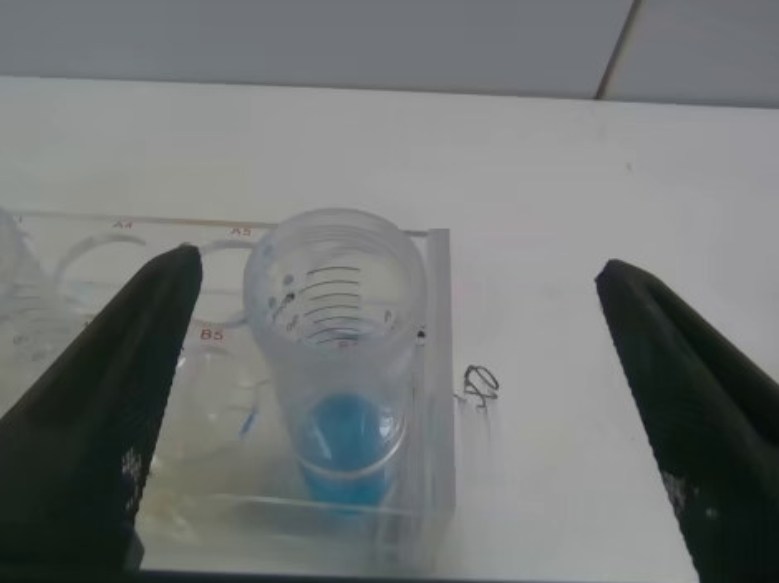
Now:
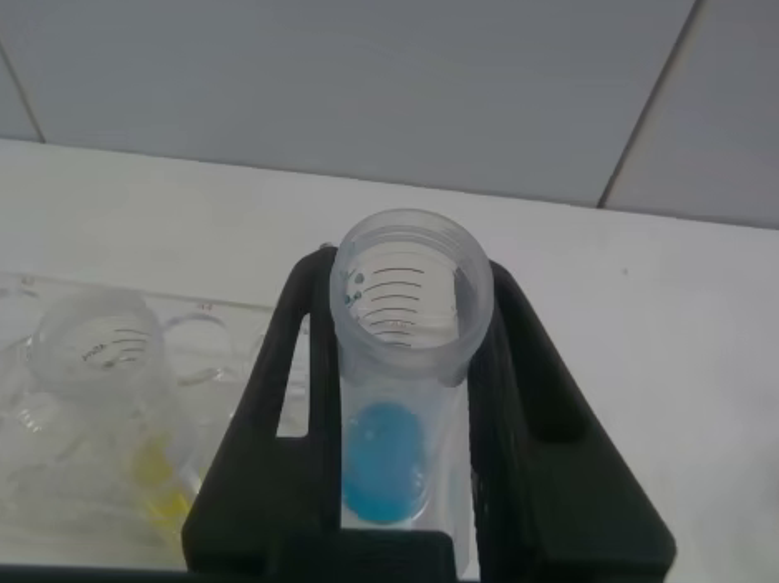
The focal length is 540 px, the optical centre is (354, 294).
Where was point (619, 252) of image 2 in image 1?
[621, 147]
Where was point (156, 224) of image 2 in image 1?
[97, 155]
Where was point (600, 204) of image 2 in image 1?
[598, 95]
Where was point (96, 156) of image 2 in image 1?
[24, 86]
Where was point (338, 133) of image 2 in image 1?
[295, 33]
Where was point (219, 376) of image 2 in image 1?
hidden
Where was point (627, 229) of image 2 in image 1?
[629, 122]
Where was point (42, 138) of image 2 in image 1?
out of view
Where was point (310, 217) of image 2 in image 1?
[271, 135]
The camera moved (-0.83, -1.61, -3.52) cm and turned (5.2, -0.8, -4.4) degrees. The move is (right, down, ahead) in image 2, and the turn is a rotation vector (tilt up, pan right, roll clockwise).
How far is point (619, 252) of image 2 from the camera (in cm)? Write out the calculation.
Same point in image 1: (621, 147)
Lens distortion: small
Without the rotation = (621, 147) rotated by (-5.2, 0.8, 4.4) degrees = (634, 218)
Disparity in y = 218 − 252 = -34 px
Pixels from centre = 218 − 294 = -76 px
Depth = (focal length × move down − pixels from centre × move ahead) / disparity = (540 × (-1.61) − (-76) × (-3.52)) / (-34) = (-869.4 − 267.52) / (-34) = -1136.92 / (-34) = 33.4 cm
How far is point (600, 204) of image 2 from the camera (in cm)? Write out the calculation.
Same point in image 1: (598, 95)
Lens distortion: small
Without the rotation = (598, 95) rotated by (-5.2, 0.8, 4.4) degrees = (613, 167)
Disparity in y = 167 − 204 = -37 px
Pixels from centre = 167 − 294 = -127 px
Depth = (focal length × move down − pixels from centre × move ahead) / disparity = (540 × (-1.61) − (-127) × (-3.52)) / (-37) = (-869.4 − 447.04) / (-37) = -1316.44 / (-37) = 35.6 cm
